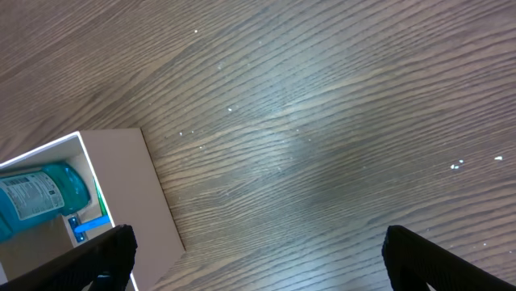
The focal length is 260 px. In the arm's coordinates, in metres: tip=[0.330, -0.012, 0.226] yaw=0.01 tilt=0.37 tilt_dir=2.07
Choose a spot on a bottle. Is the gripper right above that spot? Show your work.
Bottle: at (43, 193)
Going straight down, the gripper lands at: (291, 154)
Gap right in the picture ≈ -0.313 m
Gap up in the picture ≈ -0.053 m
Picture right, in the arm's axes = (cos(yaw), sin(yaw)) = (cos(0.01), sin(0.01)) = (1.000, 0.010)
Picture up, in the arm's axes = (-sin(yaw), cos(yaw)) = (-0.010, 1.000)
Move = gap right × picture right + gap up × picture up = -0.313 × (1.000, 0.010) + (-0.053) × (-0.010, 1.000) = (-0.312, -0.056) m
Target = tip + move = (0.330, -0.012) + (-0.312, -0.056) = (0.018, -0.068) m
Length of the move = √((-0.312)² + (-0.056)²) = 0.317 m
Lined up (within 0.02 m)? 0.317 ≥ 0.02, so no
